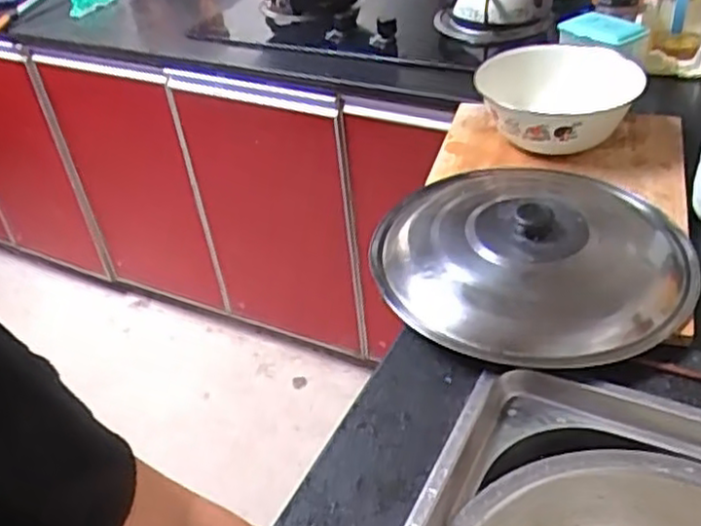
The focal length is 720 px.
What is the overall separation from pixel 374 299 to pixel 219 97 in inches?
20.51

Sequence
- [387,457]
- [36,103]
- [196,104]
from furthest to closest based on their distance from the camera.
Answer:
[36,103] > [196,104] > [387,457]

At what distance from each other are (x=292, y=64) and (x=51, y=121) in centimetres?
67.9

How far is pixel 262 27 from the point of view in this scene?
149.8cm

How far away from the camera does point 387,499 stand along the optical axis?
60.1 cm

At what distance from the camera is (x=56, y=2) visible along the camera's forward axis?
60.33 inches

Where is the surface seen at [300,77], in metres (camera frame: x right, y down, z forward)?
(-0.087, -0.324, 1.270)

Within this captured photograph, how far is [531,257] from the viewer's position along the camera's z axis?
0.735 m

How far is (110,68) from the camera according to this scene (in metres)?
1.473

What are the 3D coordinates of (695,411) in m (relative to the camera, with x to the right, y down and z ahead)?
(0.304, 0.131, 0.628)

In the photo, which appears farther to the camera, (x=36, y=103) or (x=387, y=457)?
(x=36, y=103)

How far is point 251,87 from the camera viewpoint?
1.323m

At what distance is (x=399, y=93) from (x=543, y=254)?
525mm

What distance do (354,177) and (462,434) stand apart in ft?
2.737

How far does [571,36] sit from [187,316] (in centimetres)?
120.3

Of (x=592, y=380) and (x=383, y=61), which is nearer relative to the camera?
(x=592, y=380)

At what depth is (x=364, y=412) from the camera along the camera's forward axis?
671mm

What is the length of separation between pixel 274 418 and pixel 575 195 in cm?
100.9

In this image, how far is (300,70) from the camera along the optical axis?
126.0cm

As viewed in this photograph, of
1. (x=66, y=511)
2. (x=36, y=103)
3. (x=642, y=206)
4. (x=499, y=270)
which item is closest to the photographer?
(x=66, y=511)

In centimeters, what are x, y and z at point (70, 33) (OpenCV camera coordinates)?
(-55.0, -45.1, 144.7)

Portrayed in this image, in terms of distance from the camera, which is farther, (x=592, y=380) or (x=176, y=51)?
(x=176, y=51)

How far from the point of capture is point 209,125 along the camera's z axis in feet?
4.812
